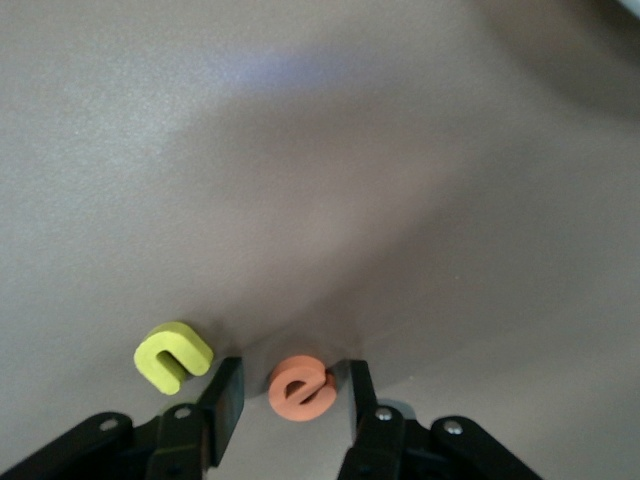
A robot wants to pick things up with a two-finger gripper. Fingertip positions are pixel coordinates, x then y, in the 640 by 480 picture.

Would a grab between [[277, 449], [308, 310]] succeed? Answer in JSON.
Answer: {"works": true}

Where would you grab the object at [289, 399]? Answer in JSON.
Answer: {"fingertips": [[240, 387], [362, 383]]}

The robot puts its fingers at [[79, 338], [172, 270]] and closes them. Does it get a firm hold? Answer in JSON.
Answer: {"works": false, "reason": "misses"}

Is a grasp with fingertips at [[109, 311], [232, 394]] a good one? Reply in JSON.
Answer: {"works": true}

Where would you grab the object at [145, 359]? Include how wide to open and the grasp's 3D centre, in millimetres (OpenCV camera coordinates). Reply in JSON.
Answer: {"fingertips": [[130, 384], [218, 319]], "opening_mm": 46, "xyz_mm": [-57, 43, 149]}

